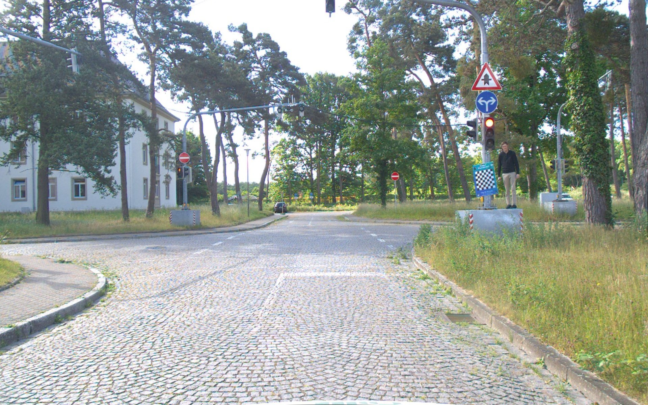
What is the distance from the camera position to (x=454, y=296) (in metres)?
9.05

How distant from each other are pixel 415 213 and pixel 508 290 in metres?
30.6

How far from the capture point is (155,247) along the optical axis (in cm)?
1949

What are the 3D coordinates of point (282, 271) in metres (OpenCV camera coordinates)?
(-1.01, 1.50, 11.85)

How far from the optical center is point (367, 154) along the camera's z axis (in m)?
44.1

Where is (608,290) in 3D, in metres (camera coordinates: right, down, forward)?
(3.13, 0.98, 6.12)

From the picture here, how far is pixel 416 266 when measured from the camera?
12821 millimetres

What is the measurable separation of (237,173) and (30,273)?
5479cm

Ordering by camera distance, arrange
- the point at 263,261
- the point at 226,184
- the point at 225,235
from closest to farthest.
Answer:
1. the point at 263,261
2. the point at 225,235
3. the point at 226,184

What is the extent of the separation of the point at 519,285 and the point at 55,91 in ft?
98.9

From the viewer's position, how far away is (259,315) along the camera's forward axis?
7269mm

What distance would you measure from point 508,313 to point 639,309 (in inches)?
69.5

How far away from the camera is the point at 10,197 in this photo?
54.4 metres

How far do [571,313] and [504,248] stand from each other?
16.8 feet

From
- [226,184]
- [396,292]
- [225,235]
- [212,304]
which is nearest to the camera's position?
[212,304]

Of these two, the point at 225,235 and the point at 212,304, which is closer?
the point at 212,304

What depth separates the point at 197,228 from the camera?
102ft

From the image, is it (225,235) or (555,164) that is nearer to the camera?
(225,235)

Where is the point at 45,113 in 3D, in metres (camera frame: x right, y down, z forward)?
(-14.19, -4.08, 27.21)

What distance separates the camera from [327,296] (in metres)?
8.67

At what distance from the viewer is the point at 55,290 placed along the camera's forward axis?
9864 millimetres

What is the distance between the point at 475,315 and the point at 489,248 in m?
3.20

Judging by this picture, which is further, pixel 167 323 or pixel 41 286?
pixel 41 286
